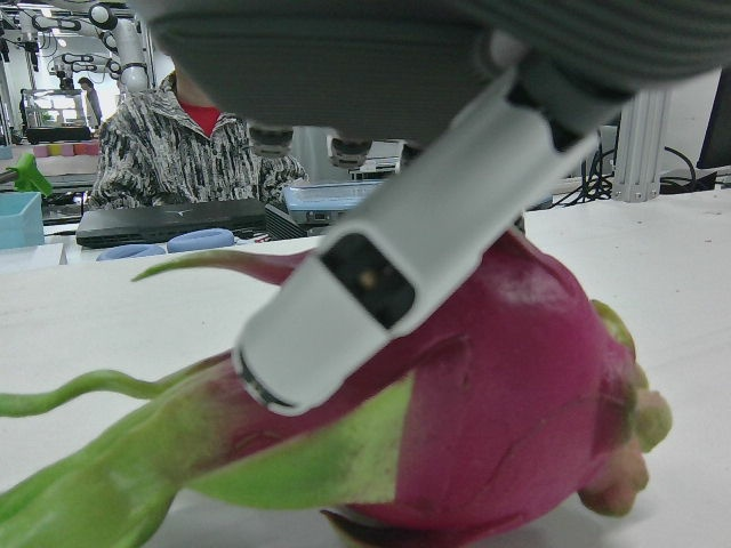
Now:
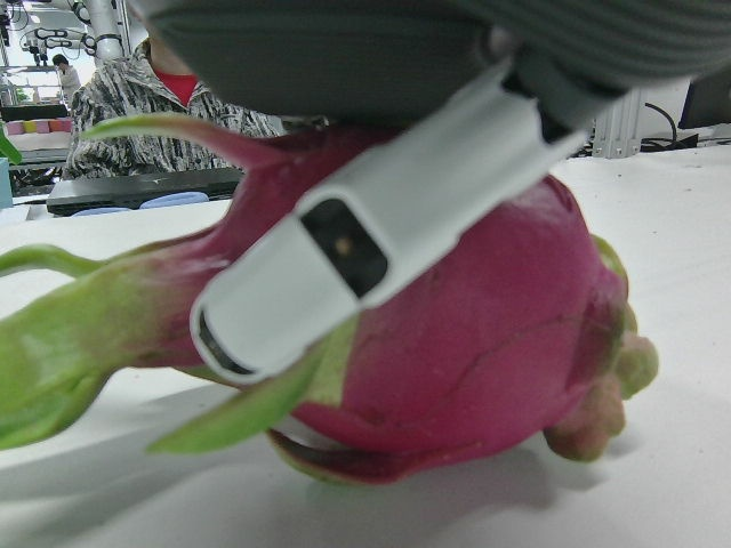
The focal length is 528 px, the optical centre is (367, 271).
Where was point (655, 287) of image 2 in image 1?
[679, 357]
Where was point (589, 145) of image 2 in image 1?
[608, 183]
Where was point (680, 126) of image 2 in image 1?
[698, 166]
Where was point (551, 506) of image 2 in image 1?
out of view
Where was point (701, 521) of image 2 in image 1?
out of view
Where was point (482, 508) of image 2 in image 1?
out of view
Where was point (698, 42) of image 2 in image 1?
on the gripper
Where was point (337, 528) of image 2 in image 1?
out of view
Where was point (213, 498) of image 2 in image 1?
out of view
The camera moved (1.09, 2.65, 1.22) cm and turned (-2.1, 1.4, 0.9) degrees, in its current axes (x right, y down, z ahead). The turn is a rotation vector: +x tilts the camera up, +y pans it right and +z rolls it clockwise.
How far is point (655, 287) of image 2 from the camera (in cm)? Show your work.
Same point in image 1: (679, 357)
Lens distortion: small
Without the rotation = (679, 357) rotated by (2.1, -1.4, -0.9) degrees = (661, 331)
Parallax in y = 331 - 287 = 44 px
Pixels from centre = 331 - 271 = 60 px
Depth = (focal length * move down - pixels from centre * move ahead) / parallax = (528 * 2.65 - 60 * 1.22) / 44 = (1399.2 - 73.2) / 44 = 1326 / 44 = 30.1 cm
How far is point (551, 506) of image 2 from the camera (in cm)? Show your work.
Same point in image 1: out of view, so can't triangulate
Estimated depth ~ 14.6 cm
